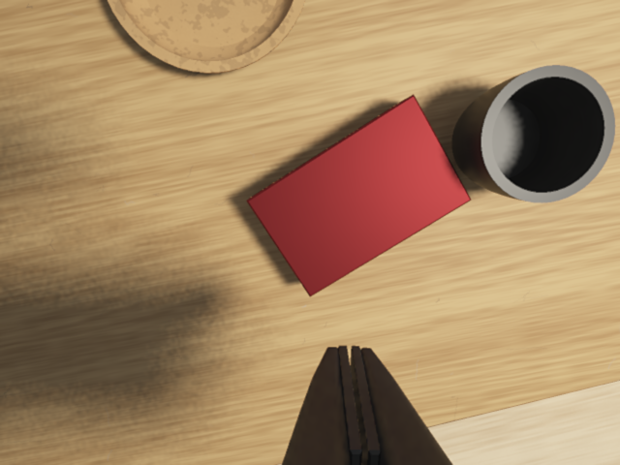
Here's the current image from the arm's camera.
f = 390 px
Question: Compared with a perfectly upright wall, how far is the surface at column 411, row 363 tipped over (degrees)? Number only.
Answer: 90

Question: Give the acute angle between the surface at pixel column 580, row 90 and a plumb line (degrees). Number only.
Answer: 1

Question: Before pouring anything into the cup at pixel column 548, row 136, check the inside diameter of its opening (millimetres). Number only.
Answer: 40

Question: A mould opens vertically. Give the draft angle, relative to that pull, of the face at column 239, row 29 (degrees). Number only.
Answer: 90

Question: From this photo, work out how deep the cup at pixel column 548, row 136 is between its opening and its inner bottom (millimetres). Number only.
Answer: 34

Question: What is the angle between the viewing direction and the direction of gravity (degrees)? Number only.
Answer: 11

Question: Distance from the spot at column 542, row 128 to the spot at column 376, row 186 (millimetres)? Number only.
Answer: 79

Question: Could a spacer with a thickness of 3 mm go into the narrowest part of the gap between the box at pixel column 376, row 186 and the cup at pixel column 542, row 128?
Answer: Yes

